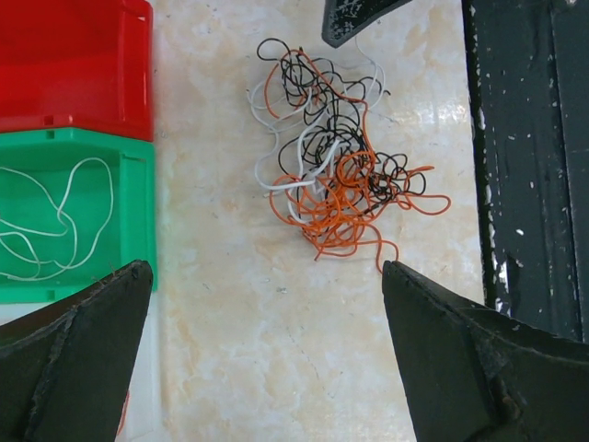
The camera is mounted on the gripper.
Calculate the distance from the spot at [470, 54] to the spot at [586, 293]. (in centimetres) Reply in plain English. From the spot at [470, 54] to the spot at [586, 293] it is 21.6 centimeters.
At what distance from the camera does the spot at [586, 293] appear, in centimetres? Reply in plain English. The camera sees the spot at [586, 293] at a depth of 33.0 centimeters.
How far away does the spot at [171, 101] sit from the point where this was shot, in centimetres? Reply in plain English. The range from the camera to the spot at [171, 101] is 34.9 centimeters.
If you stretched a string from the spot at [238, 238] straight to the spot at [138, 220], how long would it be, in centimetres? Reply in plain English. Measured point to point, the spot at [238, 238] and the spot at [138, 220] are 8.4 centimeters apart.
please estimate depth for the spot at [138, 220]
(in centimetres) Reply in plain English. The z-distance from the camera to the spot at [138, 220] is 30.3 centimeters.
